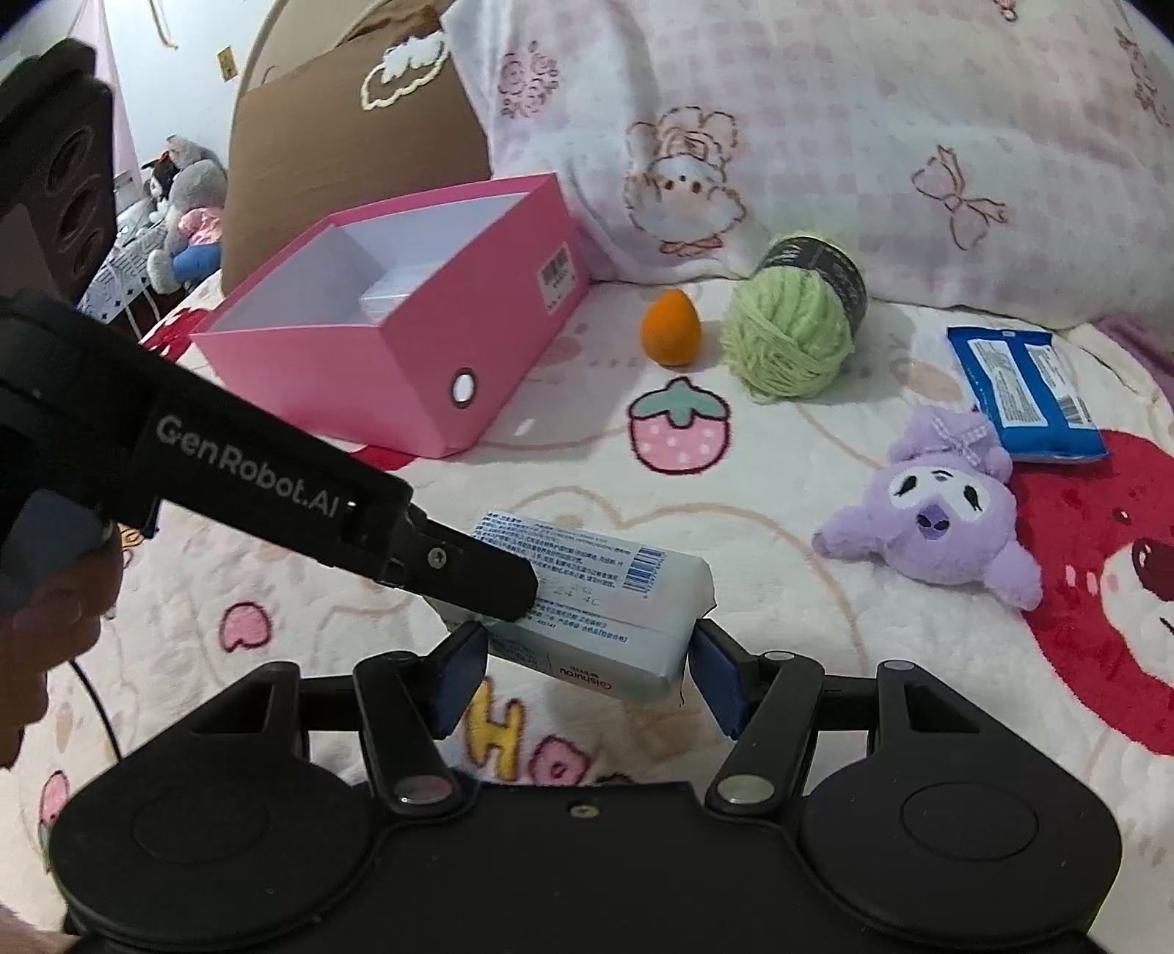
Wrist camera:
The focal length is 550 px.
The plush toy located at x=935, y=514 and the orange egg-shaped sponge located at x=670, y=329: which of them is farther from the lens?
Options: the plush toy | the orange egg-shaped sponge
the orange egg-shaped sponge
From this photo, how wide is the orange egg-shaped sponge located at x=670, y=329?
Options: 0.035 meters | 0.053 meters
0.035 meters
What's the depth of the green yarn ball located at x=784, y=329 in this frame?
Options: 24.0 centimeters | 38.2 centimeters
24.0 centimeters
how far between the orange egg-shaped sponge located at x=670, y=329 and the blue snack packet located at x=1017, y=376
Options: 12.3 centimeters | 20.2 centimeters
20.2 centimeters
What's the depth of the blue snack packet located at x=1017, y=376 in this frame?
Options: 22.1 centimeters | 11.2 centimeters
22.1 centimeters
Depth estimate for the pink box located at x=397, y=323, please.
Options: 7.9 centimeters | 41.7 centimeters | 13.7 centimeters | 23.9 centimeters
23.9 centimeters
